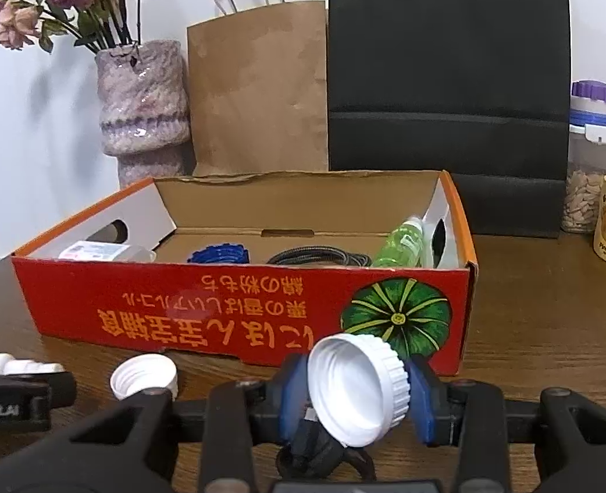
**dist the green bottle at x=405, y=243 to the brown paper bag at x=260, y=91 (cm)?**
It's about 28.5 cm.

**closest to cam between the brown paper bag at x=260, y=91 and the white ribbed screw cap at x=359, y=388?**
The white ribbed screw cap is nearer.

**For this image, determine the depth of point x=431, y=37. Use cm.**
38.6 cm, roughly.

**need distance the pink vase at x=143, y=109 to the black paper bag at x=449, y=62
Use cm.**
Somewhere around 37.5 cm.

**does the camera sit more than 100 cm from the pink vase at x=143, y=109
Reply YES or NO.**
NO

